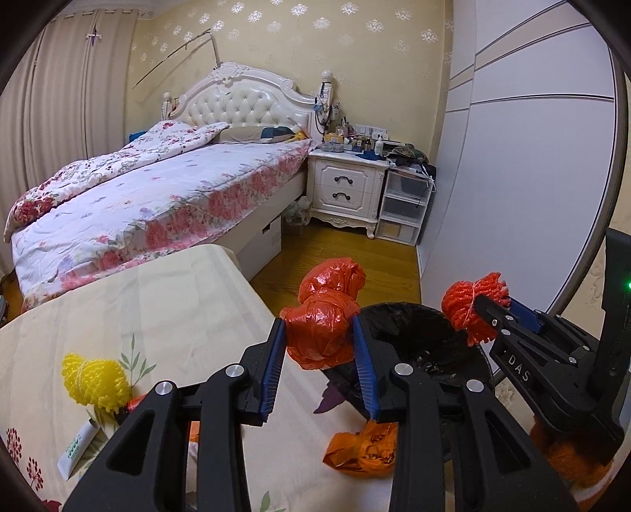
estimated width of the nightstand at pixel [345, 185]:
50.5cm
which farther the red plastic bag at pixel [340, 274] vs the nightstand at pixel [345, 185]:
the nightstand
